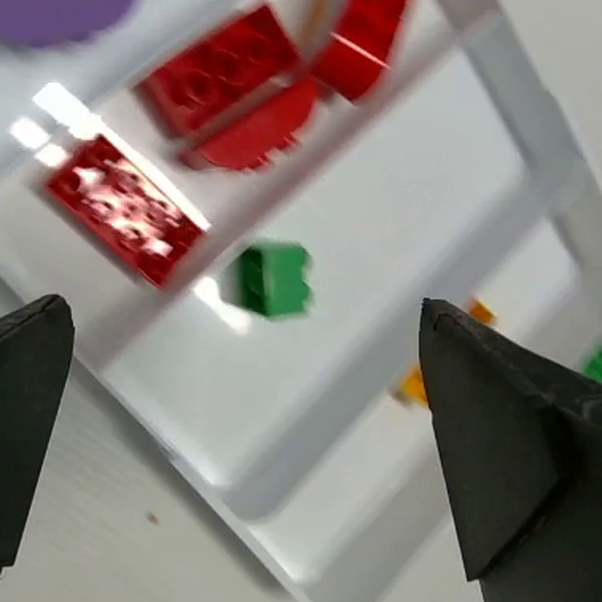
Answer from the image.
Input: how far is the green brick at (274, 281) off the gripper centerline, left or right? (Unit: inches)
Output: right: 0.3 inches
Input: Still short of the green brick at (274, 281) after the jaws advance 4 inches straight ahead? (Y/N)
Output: N
